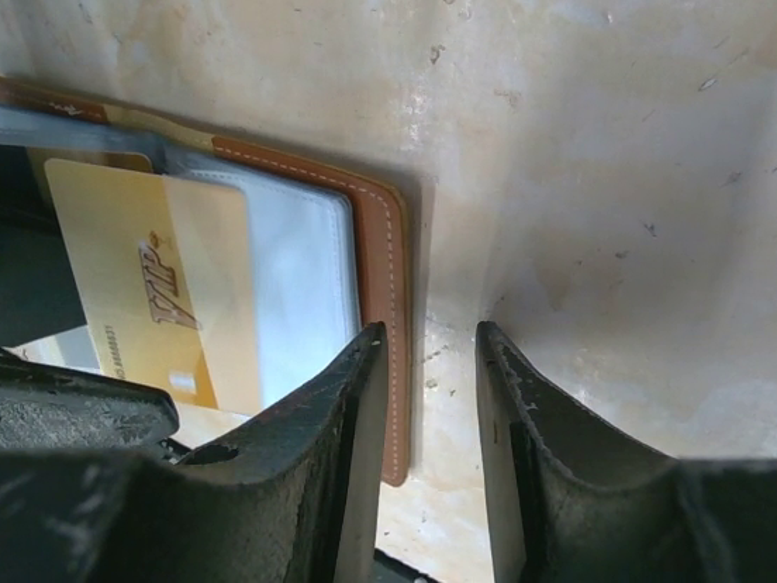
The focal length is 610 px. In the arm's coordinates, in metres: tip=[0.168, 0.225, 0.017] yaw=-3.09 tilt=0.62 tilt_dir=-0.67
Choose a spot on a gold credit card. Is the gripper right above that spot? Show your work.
Gold credit card: pixel (156, 230)
Going straight down, the gripper lands at: (446, 318)
Gap right in the image ≈ -0.080 m
Gap up in the image ≈ 0.014 m
Image right, in the arm's axes = (cos(yaw), sin(yaw)) = (cos(-3.09), sin(-3.09)) = (-0.999, -0.052)
Image up, in the arm's axes = (-sin(yaw), cos(yaw)) = (0.052, -0.999)
Move = gap right × image right + gap up × image up = -0.080 × (-0.999, -0.052) + 0.014 × (0.052, -0.999) = (0.081, -0.010) m
Target = tip + move = (0.168, 0.225) + (0.081, -0.010) = (0.249, 0.215) m
Length of the move = √(0.081² + (-0.010)²) = 0.082 m
Lined up (within 0.02 m)? 0.082 ≥ 0.02, so no
